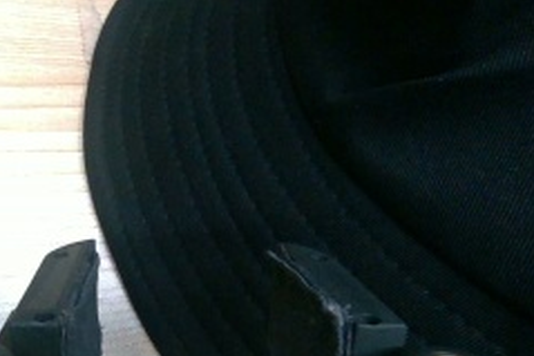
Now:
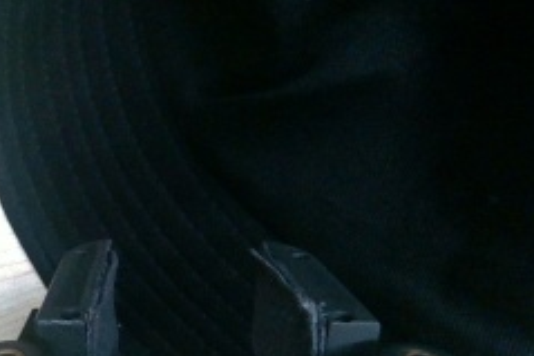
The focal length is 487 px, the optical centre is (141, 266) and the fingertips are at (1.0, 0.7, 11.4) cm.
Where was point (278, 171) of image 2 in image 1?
[431, 171]
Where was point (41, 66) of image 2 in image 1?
[159, 74]
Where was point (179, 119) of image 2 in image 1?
[313, 121]
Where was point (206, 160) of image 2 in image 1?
[341, 161]
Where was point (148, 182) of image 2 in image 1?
[266, 184]
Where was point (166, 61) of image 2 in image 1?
[303, 68]
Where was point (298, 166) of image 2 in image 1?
[457, 167]
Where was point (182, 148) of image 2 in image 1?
[311, 151]
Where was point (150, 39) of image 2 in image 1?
[286, 50]
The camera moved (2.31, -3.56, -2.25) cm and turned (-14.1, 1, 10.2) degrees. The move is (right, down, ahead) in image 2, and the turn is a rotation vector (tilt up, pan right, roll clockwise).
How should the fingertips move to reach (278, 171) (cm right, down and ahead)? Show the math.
In image 1: (431, 171)
Lens distortion: small
With the camera's turn undone = (431, 171) rotated by (14.1, -1, -10.2) degrees = (413, -16)
Disparity in y = -16 − 171 = -187 px
Pixels from centre = -16 − 266 = -282 px
Depth = (focal length × move down − pixels from centre × move ahead) / disparity = (487 × (-3.56) − (-282) × (-2.25)) / (-187) = (-1733.72 − 634.5) / (-187) = -2368.22 / (-187) = 12.7 cm
Right of the camera = (x − centre x) × depth / focal length = (278 − 141) × 12.7 / 487 = 3.6 cm
Down from the camera = (y − centre y) × depth / focal length = (171 − 266) × 12.7 / 487 = -2.5 cm
From the fingertips = (right, down, depth) − fingertips = (3.6, -2.5, 12.7) − (1.0, 0.7, 11.4) = (2.6, -3.2, 1.3) cm
Between the fingers? no
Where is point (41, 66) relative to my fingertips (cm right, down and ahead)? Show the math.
In image 1: (159, 74)
Lens distortion: small
With the camera's turn undone = (159, 74) rotated by (14.1, -1, -10.2) degrees = (102, -82)
Disparity in y = -82 − 66 = -148 px
Pixels from centre = -82 − 266 = -348 px
Depth = (focal length × move down − pixels from centre × move ahead) / disparity = (487 × (-3.56) − (-348) × (-2.25)) / (-148) = (-1733.72 − 783) / (-148) = -2516.72 / (-148) = 17.0 cm
Right of the camera = (x − centre x) × depth / focal length = (41 − 141) × 17.0 / 487 = -3.5 cm
Down from the camera = (y − centre y) × depth / focal length = (66 − 266) × 17.0 / 487 = -7.0 cm
From the fingertips = (right, down, depth) − fingertips = (-3.5, -7.0, 17.0) − (1.0, 0.7, 11.4) = (-4.5, -7.7, 5.6) cm
Between the fingers? no
